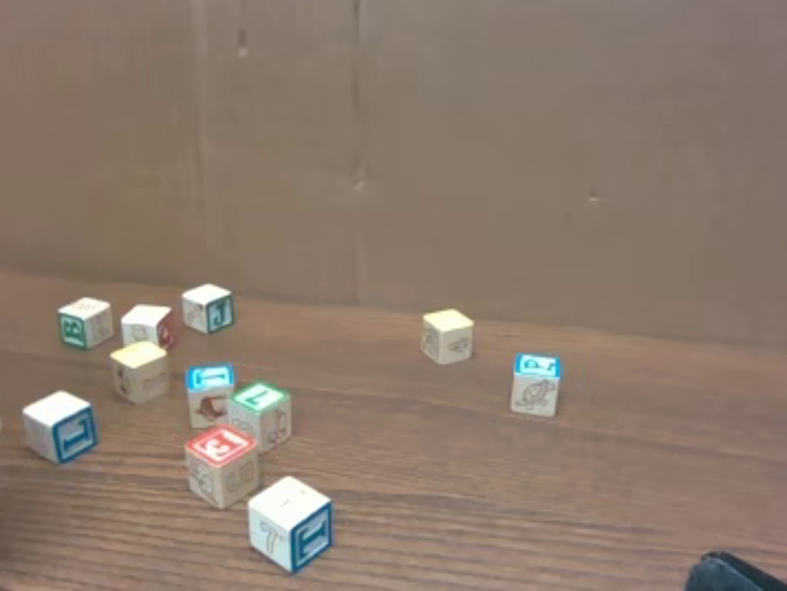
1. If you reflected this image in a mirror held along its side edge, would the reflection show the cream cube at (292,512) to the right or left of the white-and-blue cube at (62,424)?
left
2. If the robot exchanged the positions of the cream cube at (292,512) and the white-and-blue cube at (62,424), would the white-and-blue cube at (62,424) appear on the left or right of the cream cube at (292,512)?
right
